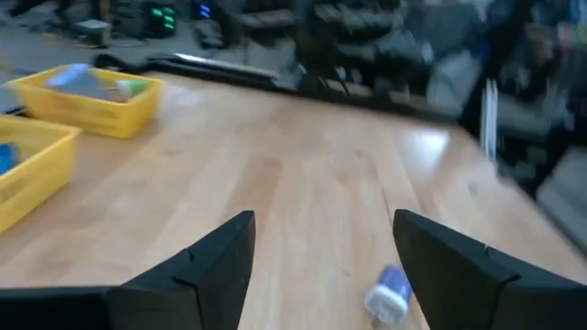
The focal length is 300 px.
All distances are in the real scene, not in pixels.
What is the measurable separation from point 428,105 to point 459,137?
10.2 centimetres

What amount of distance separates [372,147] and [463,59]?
296mm

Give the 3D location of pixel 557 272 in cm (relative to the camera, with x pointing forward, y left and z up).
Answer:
(32.0, -28.4, -11.4)

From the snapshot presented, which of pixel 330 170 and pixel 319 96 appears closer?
pixel 330 170

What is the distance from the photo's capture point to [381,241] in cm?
31.8

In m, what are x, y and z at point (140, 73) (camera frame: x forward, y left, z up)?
(0.622, 0.327, 0.199)

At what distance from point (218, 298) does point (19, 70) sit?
3.627 meters

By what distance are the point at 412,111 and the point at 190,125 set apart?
1.592 ft

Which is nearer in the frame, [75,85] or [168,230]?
[168,230]

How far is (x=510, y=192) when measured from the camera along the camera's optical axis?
1.510 feet

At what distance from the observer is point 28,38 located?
3.386 metres

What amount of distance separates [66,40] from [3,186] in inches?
176.48

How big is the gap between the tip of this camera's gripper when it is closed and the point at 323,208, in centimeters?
24.3

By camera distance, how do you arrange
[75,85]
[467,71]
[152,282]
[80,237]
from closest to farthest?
1. [152,282]
2. [80,237]
3. [75,85]
4. [467,71]

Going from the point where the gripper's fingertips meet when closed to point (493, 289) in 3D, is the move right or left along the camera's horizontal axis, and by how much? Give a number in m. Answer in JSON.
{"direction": "right", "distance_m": 0.030}

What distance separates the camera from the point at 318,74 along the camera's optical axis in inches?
26.03

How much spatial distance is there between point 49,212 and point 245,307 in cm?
20.8

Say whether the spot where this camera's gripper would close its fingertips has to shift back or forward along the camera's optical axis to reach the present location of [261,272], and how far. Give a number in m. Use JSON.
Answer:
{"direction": "forward", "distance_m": 0.148}

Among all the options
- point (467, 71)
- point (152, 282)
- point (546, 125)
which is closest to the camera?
point (152, 282)

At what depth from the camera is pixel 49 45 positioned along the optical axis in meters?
3.322

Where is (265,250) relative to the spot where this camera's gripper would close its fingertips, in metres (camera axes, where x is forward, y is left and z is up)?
(0.171, 0.039, -0.059)

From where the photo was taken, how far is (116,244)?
10.13 inches

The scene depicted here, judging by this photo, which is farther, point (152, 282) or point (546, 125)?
point (546, 125)

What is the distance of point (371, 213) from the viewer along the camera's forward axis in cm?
35.7

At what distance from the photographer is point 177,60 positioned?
2.272ft

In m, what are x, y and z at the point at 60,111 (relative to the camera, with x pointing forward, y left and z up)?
(0.375, 0.300, 0.073)

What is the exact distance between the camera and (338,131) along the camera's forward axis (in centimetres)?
55.1
